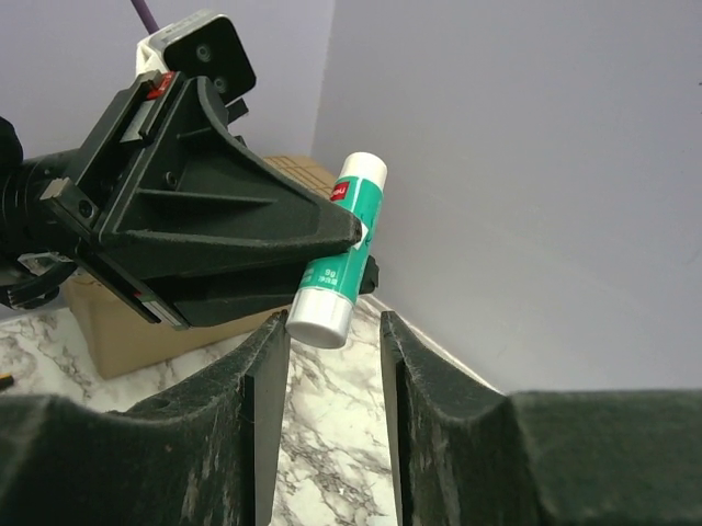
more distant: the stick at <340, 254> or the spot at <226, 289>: The spot at <226, 289>
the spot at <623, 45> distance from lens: 49.2 centimetres
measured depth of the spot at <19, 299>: 20.1 centimetres
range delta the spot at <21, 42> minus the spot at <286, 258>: 35.4 centimetres
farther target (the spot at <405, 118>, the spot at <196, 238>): The spot at <405, 118>
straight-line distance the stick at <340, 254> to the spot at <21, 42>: 58.1 centimetres
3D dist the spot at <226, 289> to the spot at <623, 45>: 55.6 centimetres
